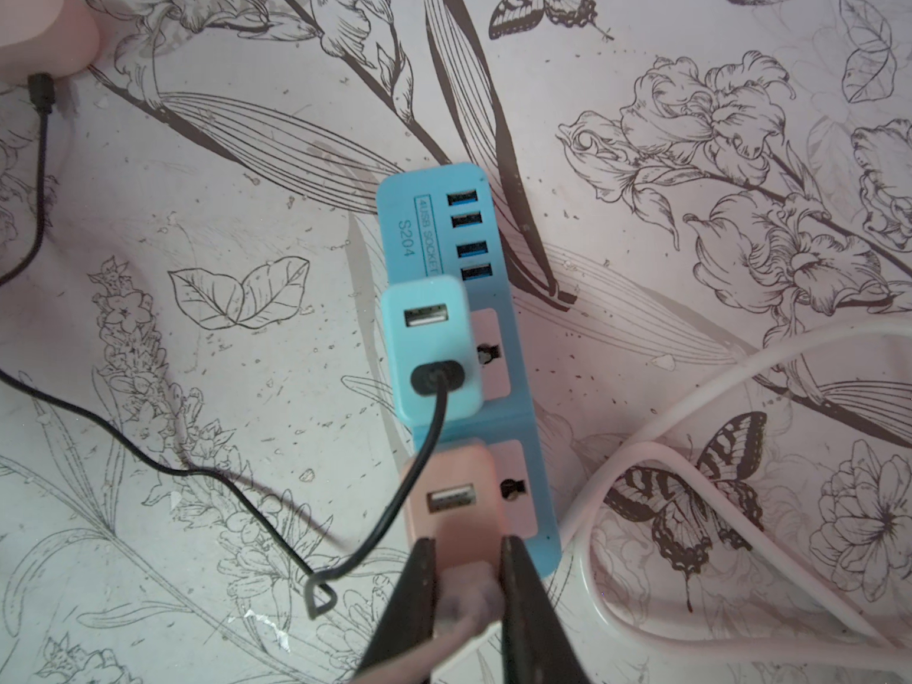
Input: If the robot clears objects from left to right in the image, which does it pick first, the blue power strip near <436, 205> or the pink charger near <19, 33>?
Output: The pink charger.
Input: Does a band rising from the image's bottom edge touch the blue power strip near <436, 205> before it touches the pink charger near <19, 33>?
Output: Yes.
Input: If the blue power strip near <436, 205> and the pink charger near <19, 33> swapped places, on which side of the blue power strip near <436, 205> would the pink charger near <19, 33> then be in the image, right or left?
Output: Right.
